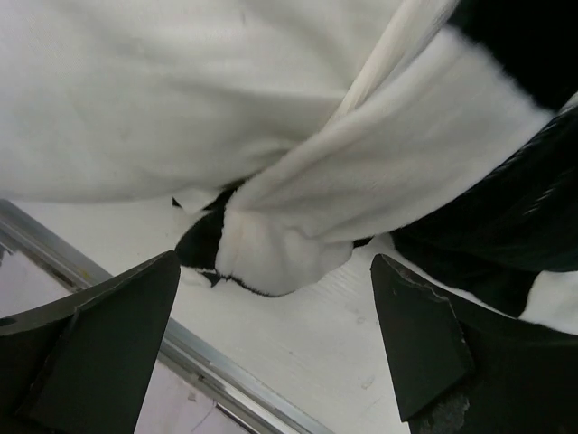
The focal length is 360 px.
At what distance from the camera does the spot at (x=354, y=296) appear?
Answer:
283mm.
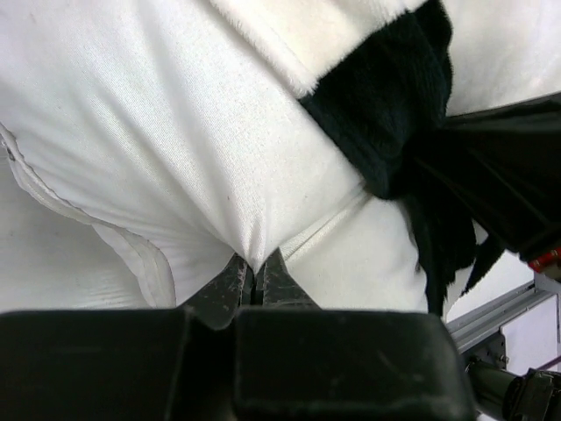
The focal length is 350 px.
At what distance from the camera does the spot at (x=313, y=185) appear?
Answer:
161mm.
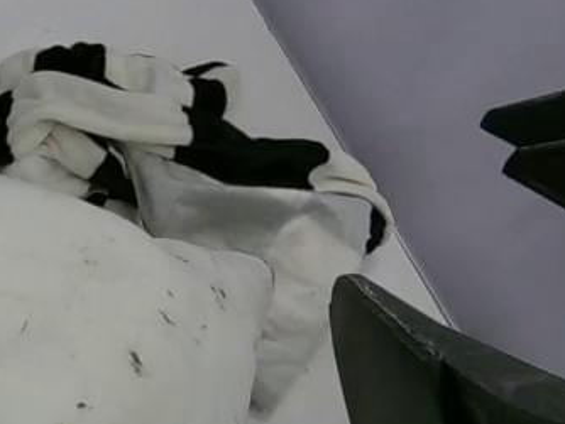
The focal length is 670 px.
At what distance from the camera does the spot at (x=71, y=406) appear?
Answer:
320mm.
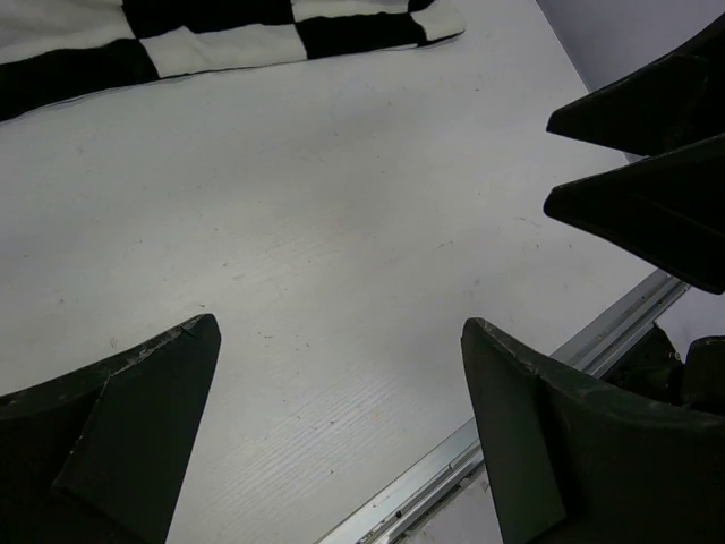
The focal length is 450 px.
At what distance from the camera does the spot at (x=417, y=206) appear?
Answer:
447mm.
